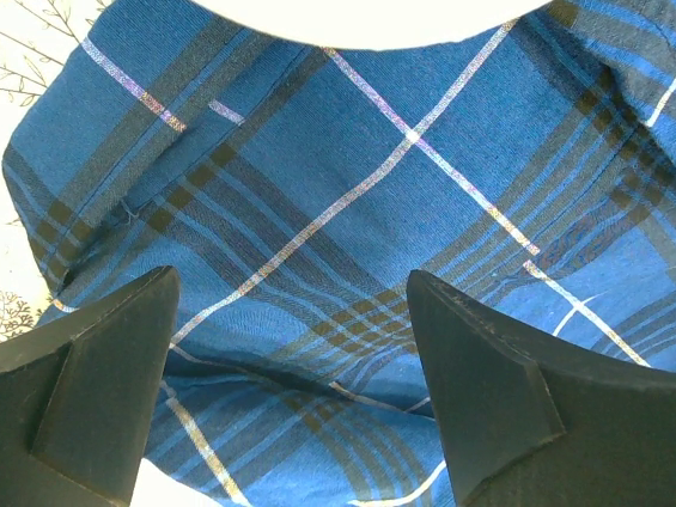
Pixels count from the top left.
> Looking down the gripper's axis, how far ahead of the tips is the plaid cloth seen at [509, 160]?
3.5 cm along the approach axis.
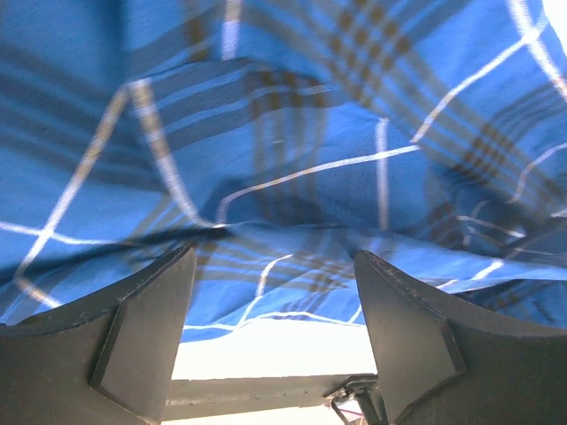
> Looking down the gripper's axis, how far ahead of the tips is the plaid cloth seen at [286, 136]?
3.7 cm along the approach axis.
